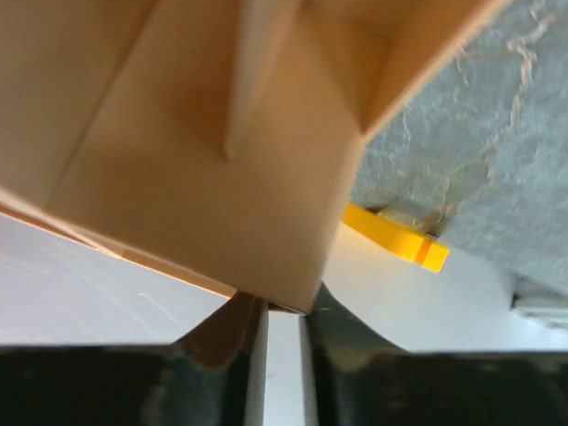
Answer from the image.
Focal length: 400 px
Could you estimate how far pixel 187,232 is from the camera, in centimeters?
9.3 centimeters

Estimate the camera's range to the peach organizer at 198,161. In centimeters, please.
9.4 centimeters

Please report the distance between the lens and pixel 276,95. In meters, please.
0.099 meters

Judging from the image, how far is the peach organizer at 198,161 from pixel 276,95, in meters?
0.025 meters

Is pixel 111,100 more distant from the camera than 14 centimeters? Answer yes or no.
No

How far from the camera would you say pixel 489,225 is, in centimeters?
22.3 centimeters

